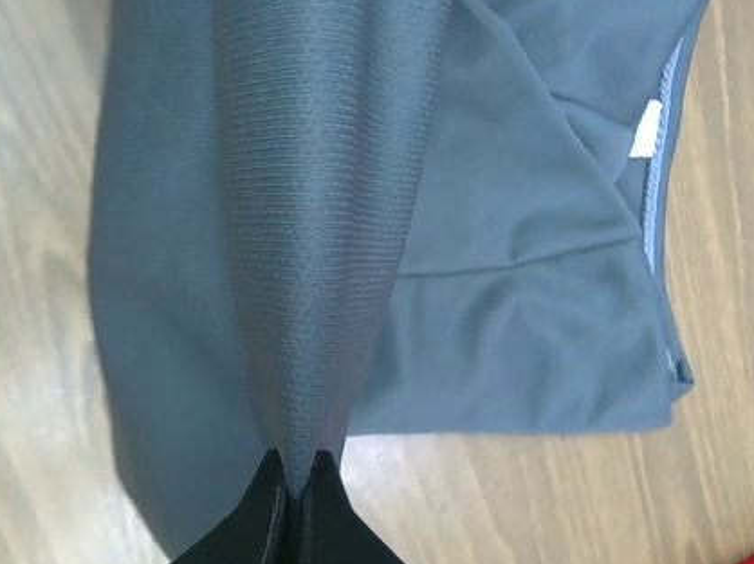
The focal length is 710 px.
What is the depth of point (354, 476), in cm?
28.5
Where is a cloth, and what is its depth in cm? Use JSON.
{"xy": [379, 215], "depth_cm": 12.2}
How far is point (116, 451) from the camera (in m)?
0.268
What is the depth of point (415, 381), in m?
0.268
